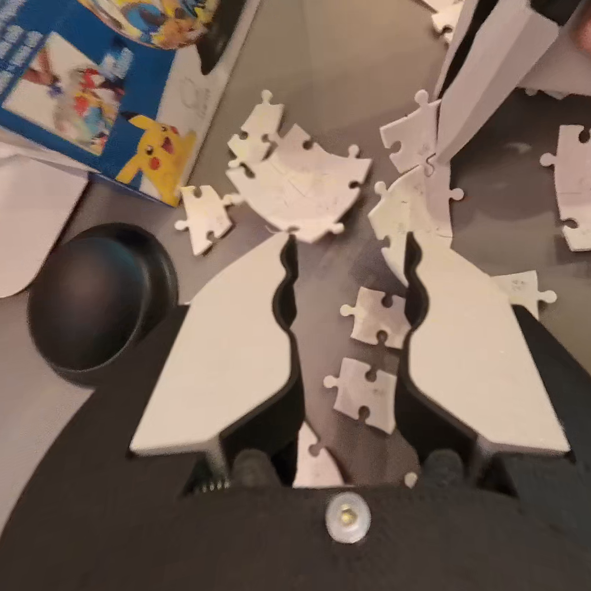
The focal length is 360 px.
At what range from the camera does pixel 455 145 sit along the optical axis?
0.139 metres

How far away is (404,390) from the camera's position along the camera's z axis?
7.1 centimetres

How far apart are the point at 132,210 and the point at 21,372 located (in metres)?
0.111

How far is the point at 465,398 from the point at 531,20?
11.5cm

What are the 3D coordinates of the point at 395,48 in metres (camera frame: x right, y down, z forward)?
(0.054, -0.133, 0.178)

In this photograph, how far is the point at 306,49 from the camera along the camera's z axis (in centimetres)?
19.6

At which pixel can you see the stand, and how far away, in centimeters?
(97, 302), 21.0 centimeters

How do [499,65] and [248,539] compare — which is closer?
[248,539]

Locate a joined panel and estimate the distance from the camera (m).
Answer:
[300,185], 0.188 m

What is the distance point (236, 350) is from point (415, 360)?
3.9 cm

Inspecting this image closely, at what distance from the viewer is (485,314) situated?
8.3cm

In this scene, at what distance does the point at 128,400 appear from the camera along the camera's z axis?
0.077m

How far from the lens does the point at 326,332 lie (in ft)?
0.589

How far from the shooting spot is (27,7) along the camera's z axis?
0.124m

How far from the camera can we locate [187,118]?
19.5 cm

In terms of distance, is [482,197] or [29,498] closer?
[29,498]

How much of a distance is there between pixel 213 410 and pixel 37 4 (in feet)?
0.476

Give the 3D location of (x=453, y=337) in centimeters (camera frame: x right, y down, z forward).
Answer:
(3.6, 0.9, 7.8)

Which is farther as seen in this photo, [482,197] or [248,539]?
[482,197]
